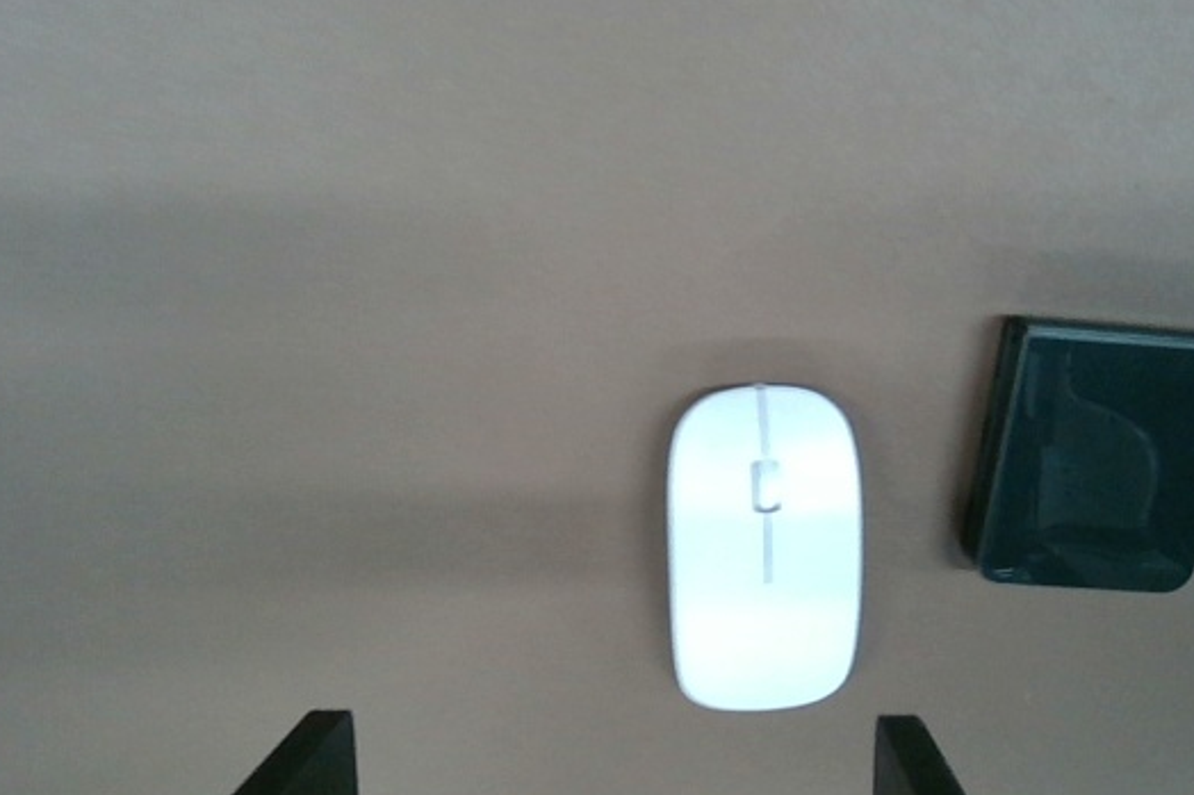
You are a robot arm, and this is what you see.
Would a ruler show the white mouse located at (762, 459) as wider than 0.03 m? Yes
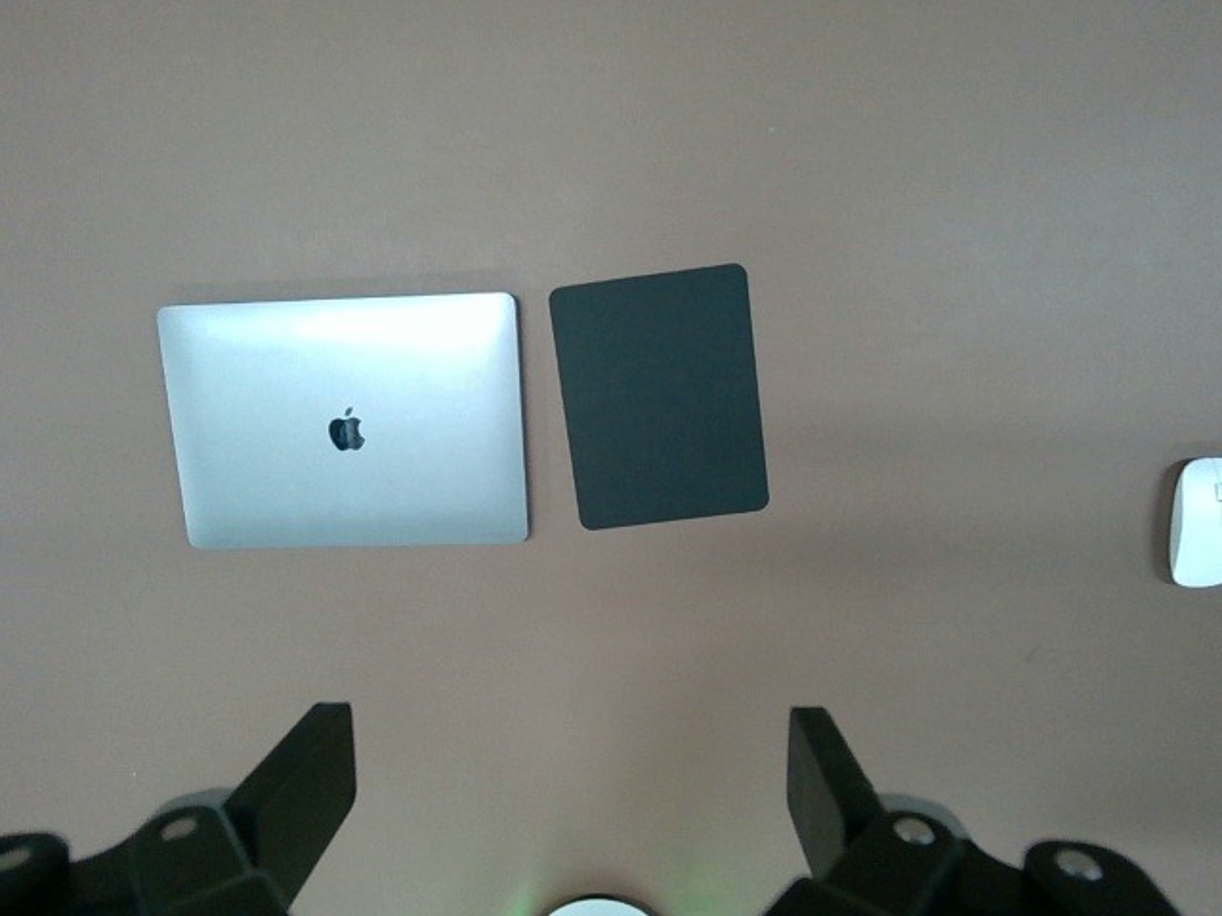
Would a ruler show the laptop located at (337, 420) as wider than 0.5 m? No
